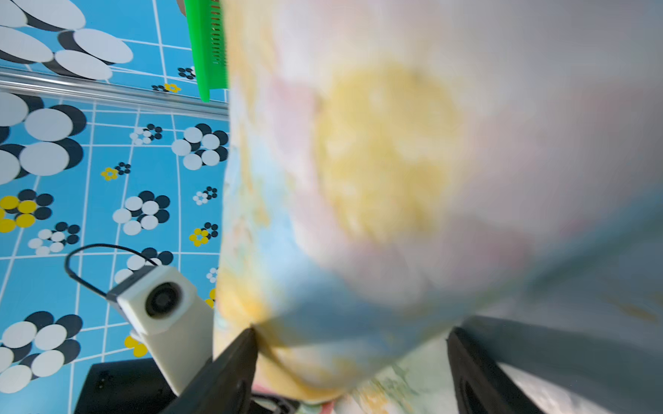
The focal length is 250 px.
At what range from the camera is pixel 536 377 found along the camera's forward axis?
0.07m

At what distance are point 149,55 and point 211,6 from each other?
54.9cm

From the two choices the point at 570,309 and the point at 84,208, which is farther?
the point at 84,208

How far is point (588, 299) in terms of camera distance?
2.44 inches

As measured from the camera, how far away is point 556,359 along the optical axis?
6.8 centimetres

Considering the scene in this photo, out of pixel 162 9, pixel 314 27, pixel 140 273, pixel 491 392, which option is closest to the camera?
pixel 314 27

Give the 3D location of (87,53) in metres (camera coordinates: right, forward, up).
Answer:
(-0.542, 0.585, 0.320)

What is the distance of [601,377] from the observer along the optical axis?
6.0 centimetres

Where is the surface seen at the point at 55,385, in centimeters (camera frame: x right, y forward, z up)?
(-58.2, 58.1, -35.1)

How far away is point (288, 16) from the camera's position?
0.04 metres

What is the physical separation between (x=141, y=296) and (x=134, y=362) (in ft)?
0.39

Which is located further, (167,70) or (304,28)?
(167,70)

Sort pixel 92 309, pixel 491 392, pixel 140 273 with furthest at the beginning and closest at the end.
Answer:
pixel 92 309
pixel 140 273
pixel 491 392

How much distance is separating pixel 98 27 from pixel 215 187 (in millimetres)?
393

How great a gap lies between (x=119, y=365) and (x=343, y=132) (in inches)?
12.16

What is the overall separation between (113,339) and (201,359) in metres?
0.61

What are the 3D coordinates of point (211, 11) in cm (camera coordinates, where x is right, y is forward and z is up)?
(-9.8, 20.8, 15.0)

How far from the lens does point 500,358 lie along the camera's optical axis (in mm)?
82

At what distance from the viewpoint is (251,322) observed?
3.84 inches

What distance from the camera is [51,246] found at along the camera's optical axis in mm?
611

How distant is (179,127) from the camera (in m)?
0.77

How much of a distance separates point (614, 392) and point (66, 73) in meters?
0.97

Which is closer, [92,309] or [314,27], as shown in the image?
[314,27]
